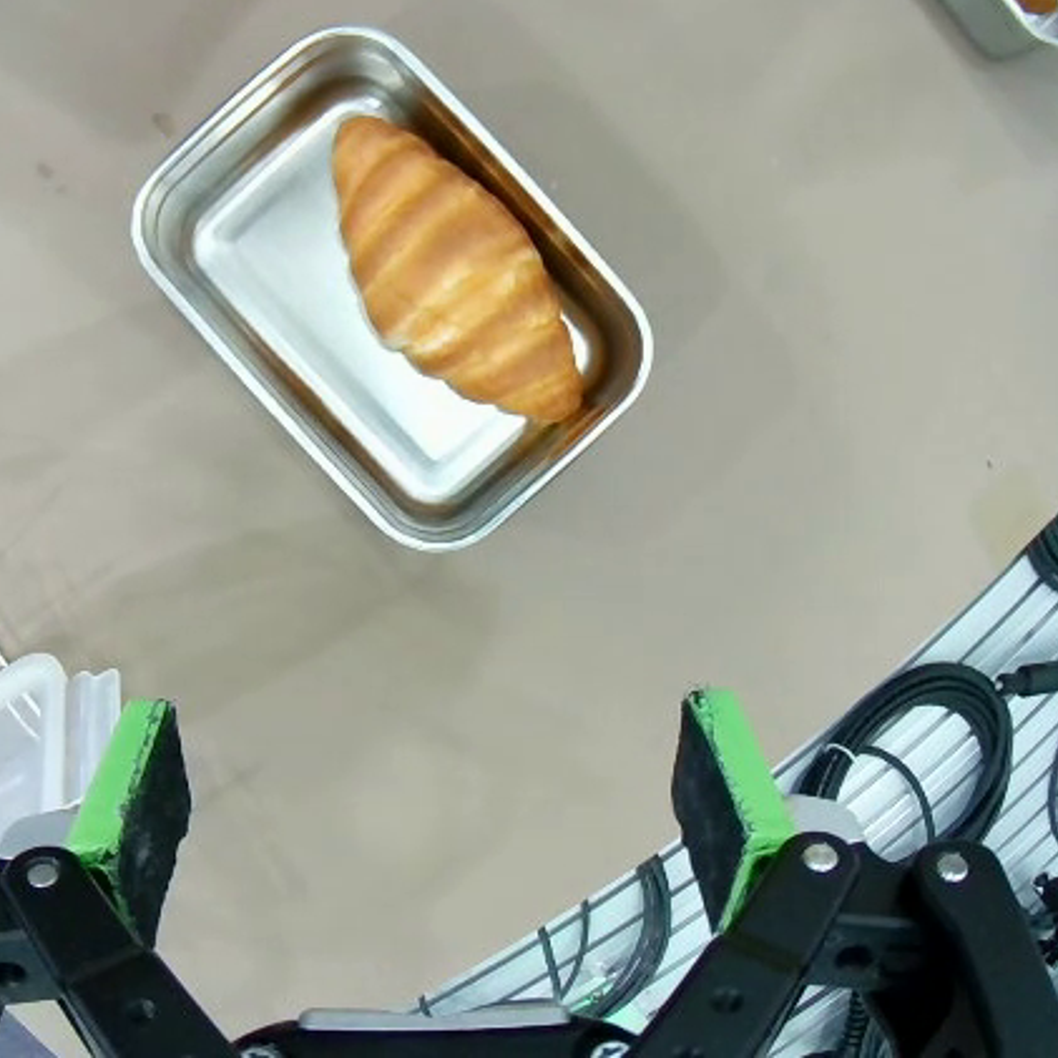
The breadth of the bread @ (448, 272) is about 6.7 centimeters.
